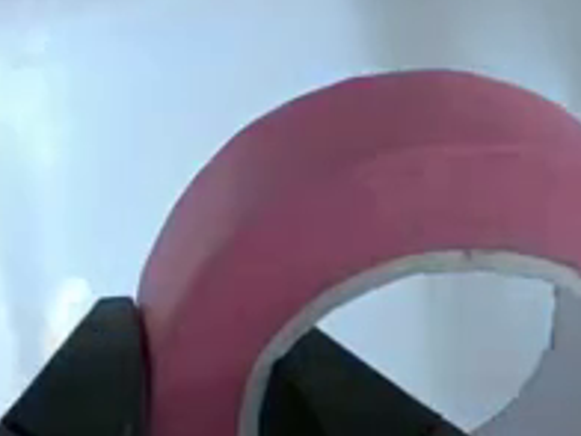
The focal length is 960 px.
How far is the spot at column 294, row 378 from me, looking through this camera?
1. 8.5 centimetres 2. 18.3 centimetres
1. 8.5 centimetres
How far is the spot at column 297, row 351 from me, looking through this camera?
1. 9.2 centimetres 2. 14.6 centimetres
1. 9.2 centimetres
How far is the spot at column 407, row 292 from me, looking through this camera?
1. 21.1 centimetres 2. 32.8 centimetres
1. 21.1 centimetres
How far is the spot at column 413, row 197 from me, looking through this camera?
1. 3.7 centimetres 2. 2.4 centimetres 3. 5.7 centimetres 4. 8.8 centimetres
4. 8.8 centimetres
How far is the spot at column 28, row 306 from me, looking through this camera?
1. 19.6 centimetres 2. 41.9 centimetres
1. 19.6 centimetres
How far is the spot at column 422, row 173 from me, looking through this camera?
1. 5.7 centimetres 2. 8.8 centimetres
2. 8.8 centimetres
